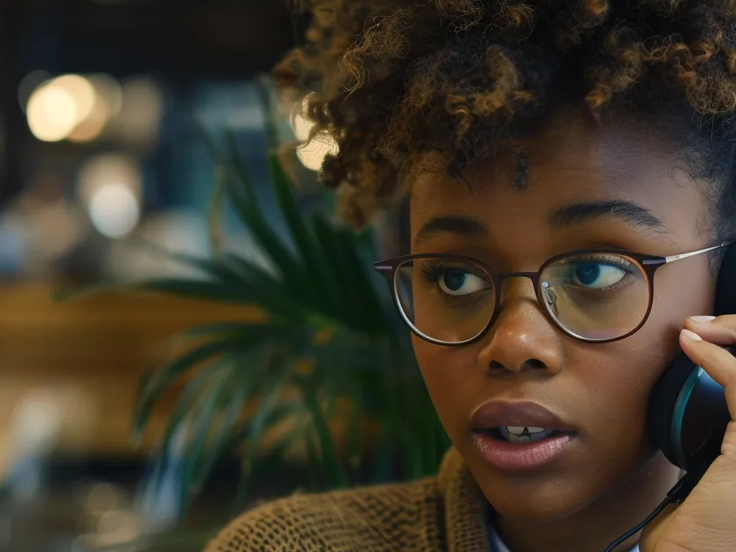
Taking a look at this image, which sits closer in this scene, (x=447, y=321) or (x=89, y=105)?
(x=447, y=321)

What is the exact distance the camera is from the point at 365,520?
1055 millimetres

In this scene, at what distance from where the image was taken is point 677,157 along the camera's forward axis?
35.6 inches

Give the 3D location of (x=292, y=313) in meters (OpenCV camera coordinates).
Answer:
(-0.10, 0.05, 1.47)

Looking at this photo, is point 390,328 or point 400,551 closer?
point 400,551

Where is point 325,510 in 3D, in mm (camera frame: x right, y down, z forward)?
(-38, 214, 1044)

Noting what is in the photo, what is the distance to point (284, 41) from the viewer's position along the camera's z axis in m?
2.12

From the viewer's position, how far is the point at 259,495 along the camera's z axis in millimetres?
4104

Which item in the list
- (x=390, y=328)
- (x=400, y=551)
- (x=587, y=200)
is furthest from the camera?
(x=390, y=328)

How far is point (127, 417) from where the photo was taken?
5.96m

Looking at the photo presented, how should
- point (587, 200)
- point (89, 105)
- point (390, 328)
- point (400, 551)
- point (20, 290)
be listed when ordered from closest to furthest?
point (587, 200) → point (400, 551) → point (390, 328) → point (20, 290) → point (89, 105)

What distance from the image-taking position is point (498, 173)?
89 cm

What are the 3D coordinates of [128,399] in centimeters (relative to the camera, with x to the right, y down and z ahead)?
(-125, 65, 602)

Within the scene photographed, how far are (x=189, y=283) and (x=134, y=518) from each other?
10.5 feet

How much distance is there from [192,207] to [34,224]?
164cm

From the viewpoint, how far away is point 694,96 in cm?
87

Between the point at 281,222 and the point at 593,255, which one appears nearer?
the point at 593,255

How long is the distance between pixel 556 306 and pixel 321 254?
1.95 feet

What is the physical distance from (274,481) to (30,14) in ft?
21.1

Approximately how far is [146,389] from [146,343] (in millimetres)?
4632

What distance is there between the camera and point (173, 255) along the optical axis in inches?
59.1

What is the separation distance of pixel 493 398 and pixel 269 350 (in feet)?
2.09

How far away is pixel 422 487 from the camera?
1091 mm
